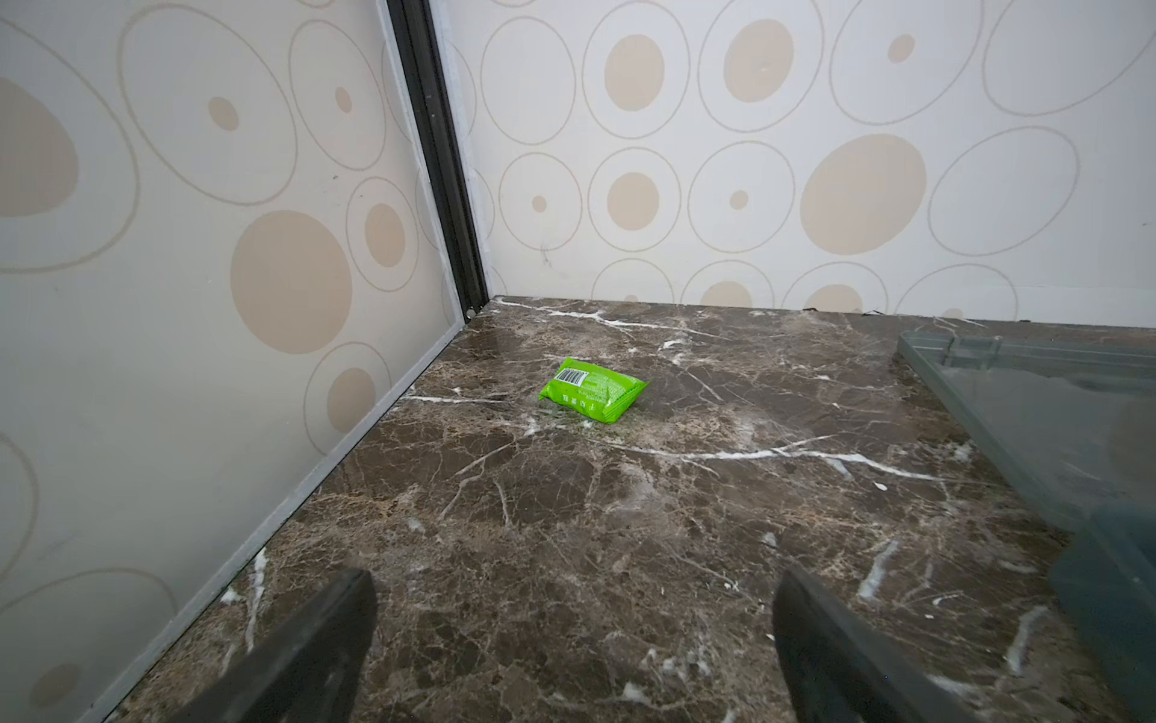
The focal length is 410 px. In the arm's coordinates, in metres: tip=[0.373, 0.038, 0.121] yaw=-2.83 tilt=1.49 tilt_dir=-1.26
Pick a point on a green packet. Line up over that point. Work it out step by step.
Green packet: pixel (584, 387)
Going straight down, the gripper lands: below the image
Error right in the image ~ 0.007 m
Error up in the image ~ 0.205 m
Image right, in the arm's axes = (cos(yaw), sin(yaw)) = (cos(-2.83), sin(-2.83)) = (-0.952, -0.307)
Image up, in the arm's axes = (-sin(yaw), cos(yaw)) = (0.307, -0.952)
Move = error right * image right + error up * image up = 0.007 * (-0.952, -0.307) + 0.205 * (0.307, -0.952) = (0.056, -0.197) m
Goal = tip + move = (0.373, 0.038) + (0.056, -0.197) = (0.429, -0.159) m
Distance to move = sqrt(0.056**2 + (-0.197)**2) = 0.205 m
Lined up before moving (within 0.02 m)? 0.205 >= 0.02, so no
